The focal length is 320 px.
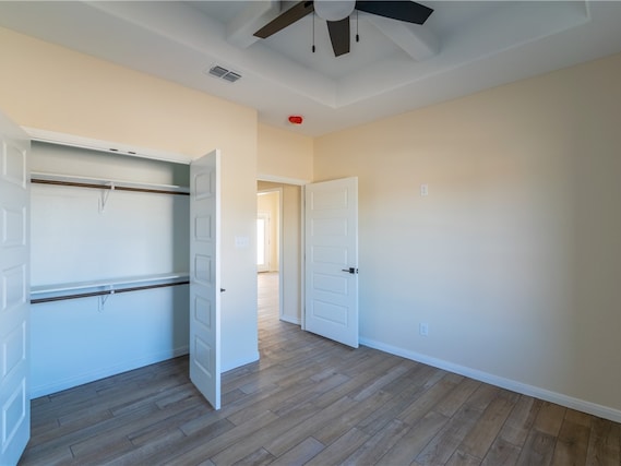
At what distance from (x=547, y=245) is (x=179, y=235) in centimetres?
356

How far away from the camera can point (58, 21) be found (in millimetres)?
2148

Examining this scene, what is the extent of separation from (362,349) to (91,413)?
8.81ft

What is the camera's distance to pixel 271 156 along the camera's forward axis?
409 centimetres

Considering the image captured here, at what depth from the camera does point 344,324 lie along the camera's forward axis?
3.95 metres

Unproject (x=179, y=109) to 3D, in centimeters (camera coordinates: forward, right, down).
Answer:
(306, -124, -117)

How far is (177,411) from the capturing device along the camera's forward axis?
254 centimetres

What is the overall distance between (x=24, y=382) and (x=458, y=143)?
13.0 feet

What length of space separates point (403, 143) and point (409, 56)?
100 centimetres

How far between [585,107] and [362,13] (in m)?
1.96

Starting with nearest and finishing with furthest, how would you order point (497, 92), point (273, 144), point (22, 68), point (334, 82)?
point (22, 68), point (497, 92), point (334, 82), point (273, 144)

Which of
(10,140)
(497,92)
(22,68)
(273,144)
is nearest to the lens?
(10,140)

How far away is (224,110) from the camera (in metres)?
3.33

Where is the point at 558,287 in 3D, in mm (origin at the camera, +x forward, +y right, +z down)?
(2557, 2076, 457)

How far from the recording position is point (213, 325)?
255 centimetres

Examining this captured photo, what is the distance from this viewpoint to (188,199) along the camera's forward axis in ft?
11.6

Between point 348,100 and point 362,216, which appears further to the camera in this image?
point 362,216

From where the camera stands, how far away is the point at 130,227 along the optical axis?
10.4 ft

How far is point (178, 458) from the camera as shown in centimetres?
203

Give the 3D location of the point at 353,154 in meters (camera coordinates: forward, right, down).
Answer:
(4.11, 0.56, -1.03)

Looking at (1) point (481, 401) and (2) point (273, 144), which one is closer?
(1) point (481, 401)

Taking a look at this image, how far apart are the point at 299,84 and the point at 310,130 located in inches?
45.4

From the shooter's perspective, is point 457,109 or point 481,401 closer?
point 481,401
